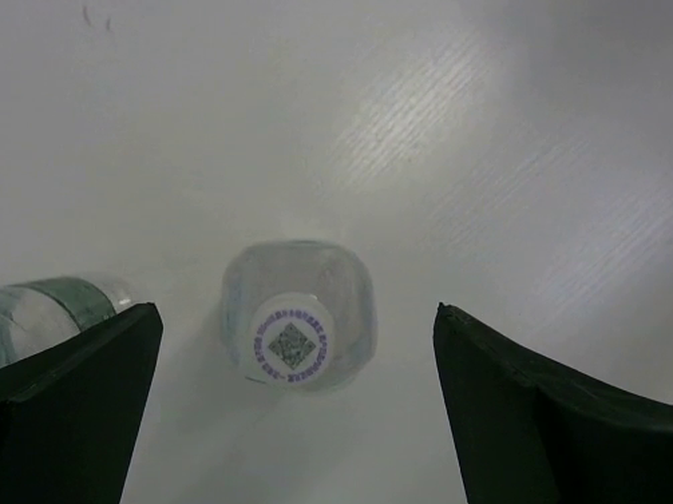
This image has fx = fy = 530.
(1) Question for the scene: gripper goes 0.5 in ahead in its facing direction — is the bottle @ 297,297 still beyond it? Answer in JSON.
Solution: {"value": true}
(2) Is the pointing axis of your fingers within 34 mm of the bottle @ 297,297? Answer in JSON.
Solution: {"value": true}
